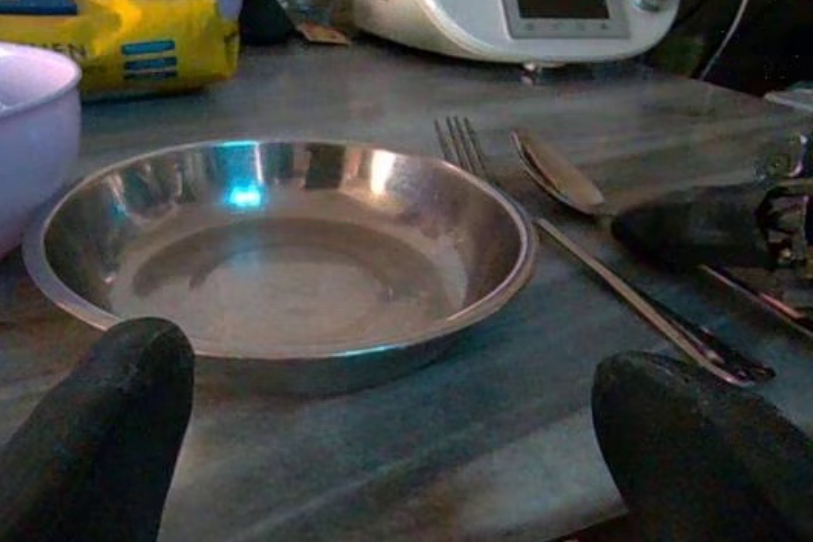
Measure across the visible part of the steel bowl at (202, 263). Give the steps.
Real size ≈ 14.2 cm
Endpoints: (24, 257), (530, 274)
Size in pixels = √((530 - 24)² + (274 - 257)²) = 506 px
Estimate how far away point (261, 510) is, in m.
0.140
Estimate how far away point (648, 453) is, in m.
0.085
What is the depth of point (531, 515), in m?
0.147
